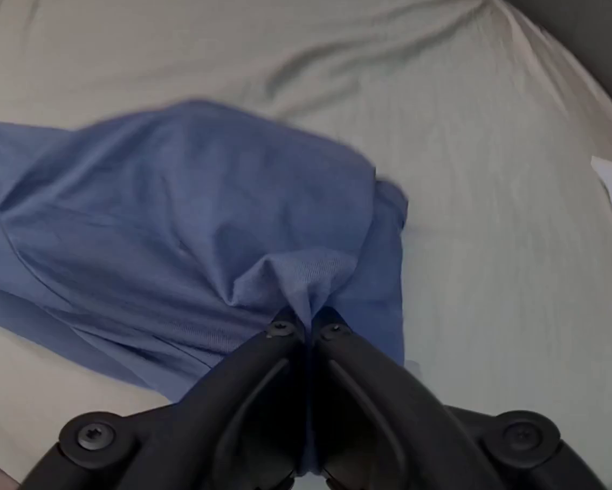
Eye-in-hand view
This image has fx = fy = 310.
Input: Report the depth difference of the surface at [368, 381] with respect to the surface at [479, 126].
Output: -173 mm
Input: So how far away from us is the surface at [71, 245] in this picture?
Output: 146 mm
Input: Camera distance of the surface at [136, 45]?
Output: 272 mm
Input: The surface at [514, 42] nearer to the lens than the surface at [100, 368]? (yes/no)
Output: no
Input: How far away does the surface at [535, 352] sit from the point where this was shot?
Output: 151 mm
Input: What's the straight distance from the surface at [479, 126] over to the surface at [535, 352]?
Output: 203 mm
